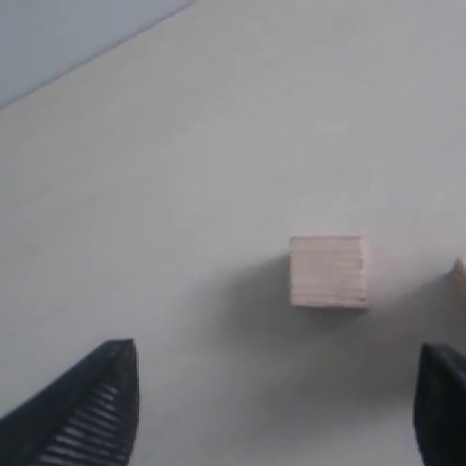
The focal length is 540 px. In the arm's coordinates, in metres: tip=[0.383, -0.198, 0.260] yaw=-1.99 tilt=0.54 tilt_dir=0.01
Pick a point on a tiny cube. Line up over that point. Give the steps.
Tiny cube: at (328, 279)
Going straight down, the gripper lands at: (371, 329)
Error right in the image: about -0.024 m
Error up in the image: about 0.034 m
Image right, in the arm's axes = (cos(yaw), sin(yaw)) = (cos(-1.99), sin(-1.99)) = (-0.407, -0.913)
Image up, in the arm's axes = (-sin(yaw), cos(yaw)) = (0.913, -0.407)
Move = error right * image right + error up * image up = -0.024 * (-0.407, -0.913) + 0.034 * (0.913, -0.407) = (0.041, 0.008) m
New position = tip + move = (0.383, -0.198) + (0.041, 0.008) = (0.424, -0.190) m
Length of the move = sqrt(0.041^2 + 0.008^2) = 0.042 m
Lined up already (within 0.02 m)? 0.042 >= 0.02, so no
